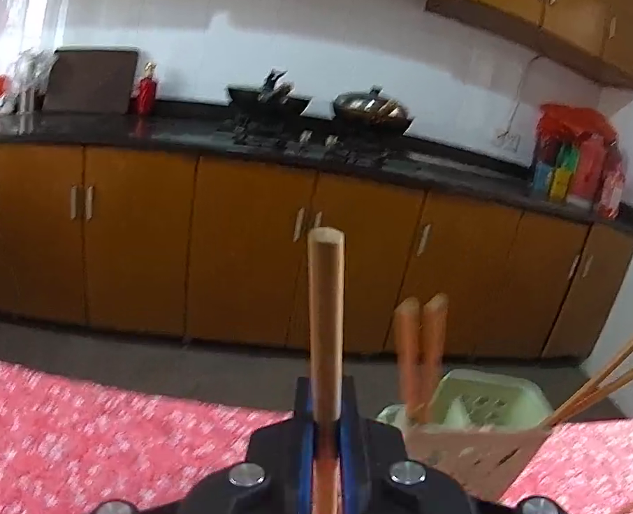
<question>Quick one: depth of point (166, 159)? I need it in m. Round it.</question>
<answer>1.2m</answer>
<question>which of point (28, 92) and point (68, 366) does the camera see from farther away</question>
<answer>point (28, 92)</answer>
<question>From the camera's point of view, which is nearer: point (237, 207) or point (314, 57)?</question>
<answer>point (237, 207)</answer>
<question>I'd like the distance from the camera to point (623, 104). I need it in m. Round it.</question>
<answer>1.7m</answer>
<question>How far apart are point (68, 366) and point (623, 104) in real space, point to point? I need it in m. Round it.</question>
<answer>2.7m</answer>
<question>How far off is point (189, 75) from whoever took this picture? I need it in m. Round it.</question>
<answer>1.6m</answer>
